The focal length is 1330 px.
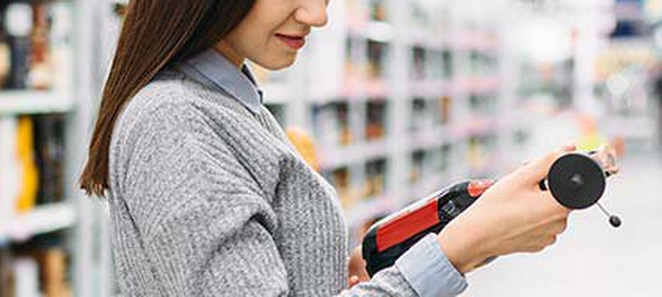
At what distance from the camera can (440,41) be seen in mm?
11074

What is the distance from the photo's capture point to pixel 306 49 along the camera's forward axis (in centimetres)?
648

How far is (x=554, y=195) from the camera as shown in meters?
1.29

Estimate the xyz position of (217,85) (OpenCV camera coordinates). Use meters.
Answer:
(-0.12, -0.06, 1.37)

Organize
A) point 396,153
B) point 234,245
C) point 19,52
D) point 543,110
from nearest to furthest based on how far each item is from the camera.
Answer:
point 234,245 < point 19,52 < point 396,153 < point 543,110

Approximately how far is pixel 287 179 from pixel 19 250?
10.9ft

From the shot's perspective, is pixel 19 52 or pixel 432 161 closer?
pixel 19 52

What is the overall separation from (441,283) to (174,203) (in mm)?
264

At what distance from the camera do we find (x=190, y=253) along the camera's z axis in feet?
4.10

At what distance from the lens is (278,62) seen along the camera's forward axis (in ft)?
4.63

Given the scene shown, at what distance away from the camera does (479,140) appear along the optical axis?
14.0m

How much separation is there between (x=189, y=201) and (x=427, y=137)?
9384mm

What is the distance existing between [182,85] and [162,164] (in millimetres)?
96

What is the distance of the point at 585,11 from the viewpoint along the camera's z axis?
75.8 ft

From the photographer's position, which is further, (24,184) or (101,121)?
(24,184)

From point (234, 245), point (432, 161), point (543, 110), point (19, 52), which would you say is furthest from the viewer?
point (543, 110)

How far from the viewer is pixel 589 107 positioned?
74.2ft

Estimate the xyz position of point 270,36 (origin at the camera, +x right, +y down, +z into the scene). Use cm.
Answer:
(-6, -12, 138)

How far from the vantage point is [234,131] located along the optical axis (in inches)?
52.0

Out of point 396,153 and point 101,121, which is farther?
point 396,153

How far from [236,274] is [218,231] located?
0.14 ft

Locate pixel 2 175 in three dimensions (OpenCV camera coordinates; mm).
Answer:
(-996, 81, 4043)

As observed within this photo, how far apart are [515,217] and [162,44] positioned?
396mm
